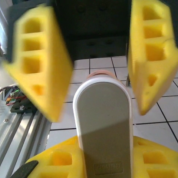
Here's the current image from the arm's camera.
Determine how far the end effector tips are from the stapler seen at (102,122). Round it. around 3 centimeters
